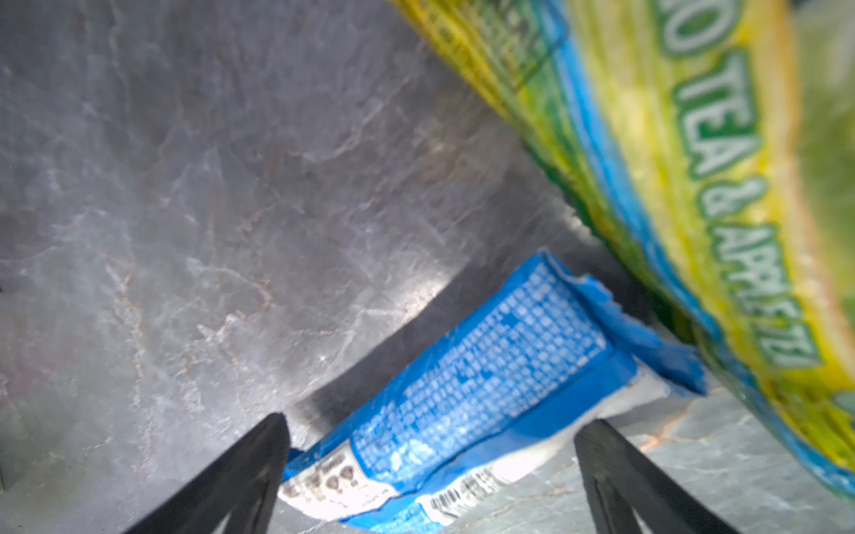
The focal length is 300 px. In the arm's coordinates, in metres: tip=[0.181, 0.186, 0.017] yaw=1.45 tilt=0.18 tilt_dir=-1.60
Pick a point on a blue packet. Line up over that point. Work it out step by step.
Blue packet: at (471, 382)
Going straight down, the gripper lands at: (428, 428)
Gap right in the picture ≈ 0.012 m
Gap up in the picture ≈ 0.031 m
Picture right, in the arm's axes = (cos(yaw), sin(yaw)) = (cos(1.45), sin(1.45)) = (0.121, 0.993)
Picture up, in the arm's axes = (-sin(yaw), cos(yaw)) = (-0.993, 0.121)
Move = gap right · picture right + gap up · picture up = 0.012 · (0.121, 0.993) + 0.031 · (-0.993, 0.121) = (-0.029, 0.016) m
Goal = tip + move = (0.181, 0.186) + (-0.029, 0.016) = (0.152, 0.202) m
Length of the move = √((-0.029)² + 0.016²) = 0.033 m
Already lined up (within 0.02 m)? 0.033 ≥ 0.02, so no
